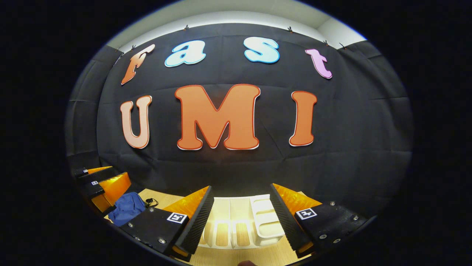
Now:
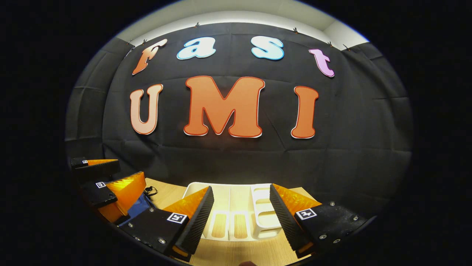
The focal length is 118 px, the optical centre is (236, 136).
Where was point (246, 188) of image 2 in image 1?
[246, 200]
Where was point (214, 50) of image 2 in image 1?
[204, 55]
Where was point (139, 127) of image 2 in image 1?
[132, 141]
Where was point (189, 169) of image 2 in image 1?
[187, 181]
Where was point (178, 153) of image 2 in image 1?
[174, 166]
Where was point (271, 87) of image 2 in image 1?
[267, 94]
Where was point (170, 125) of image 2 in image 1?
[163, 139]
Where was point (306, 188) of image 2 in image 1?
[306, 192]
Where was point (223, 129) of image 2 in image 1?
[218, 143]
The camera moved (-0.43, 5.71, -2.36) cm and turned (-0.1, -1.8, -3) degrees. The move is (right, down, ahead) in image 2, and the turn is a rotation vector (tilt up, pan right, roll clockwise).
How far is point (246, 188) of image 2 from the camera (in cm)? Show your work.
Match in image 1: (246, 200)
Lens distortion: too large to triangulate
Depth by eye ≈ 42.0 cm
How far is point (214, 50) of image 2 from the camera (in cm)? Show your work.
Match in image 1: (204, 55)
Lens distortion: too large to triangulate
Depth by eye ≈ 45.4 cm
